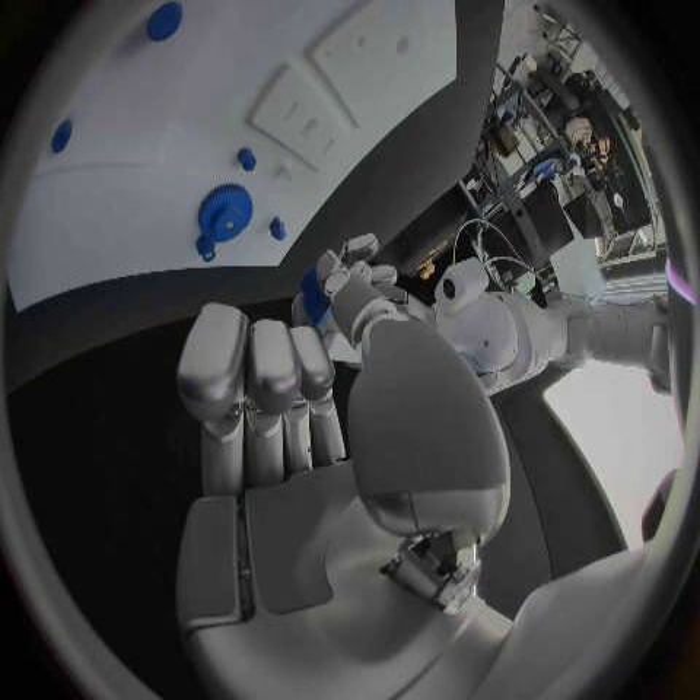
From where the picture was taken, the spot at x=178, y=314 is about 24.8 centimetres away.
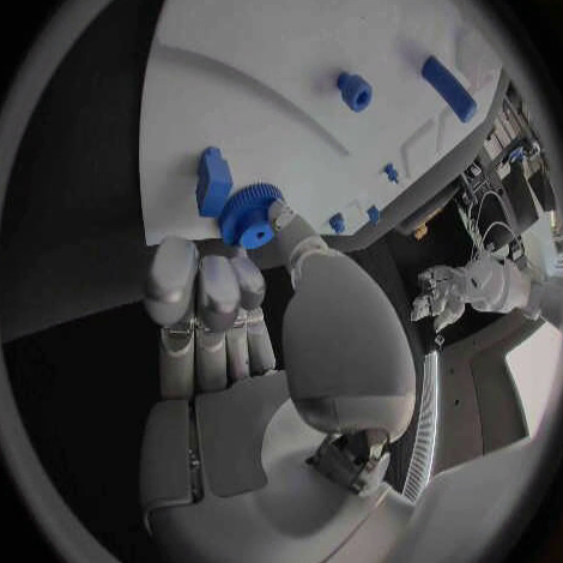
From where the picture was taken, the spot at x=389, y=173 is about 15.5 centimetres away.
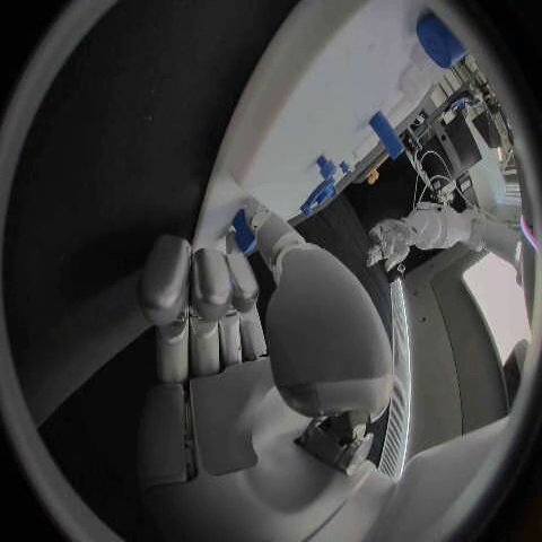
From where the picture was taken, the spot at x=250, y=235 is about 11.6 centimetres away.
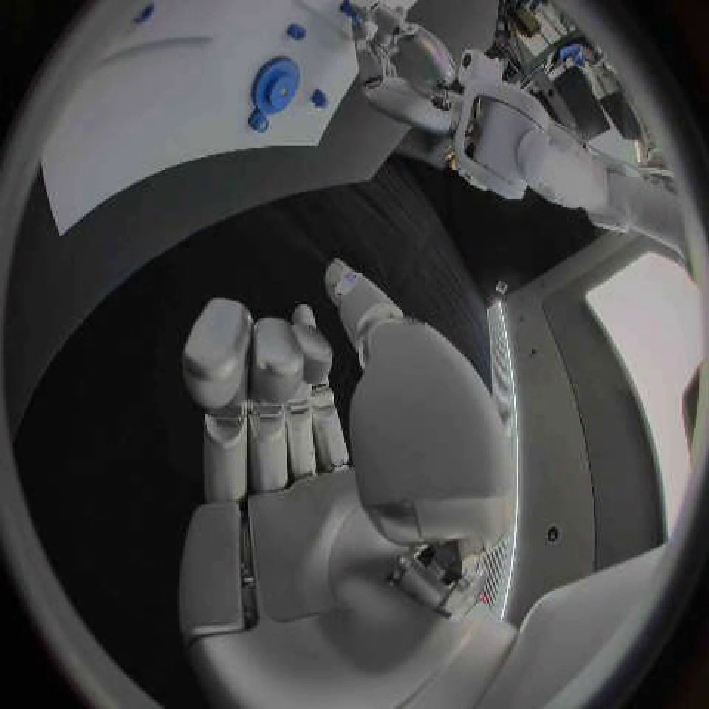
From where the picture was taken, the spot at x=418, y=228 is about 160.4 centimetres away.
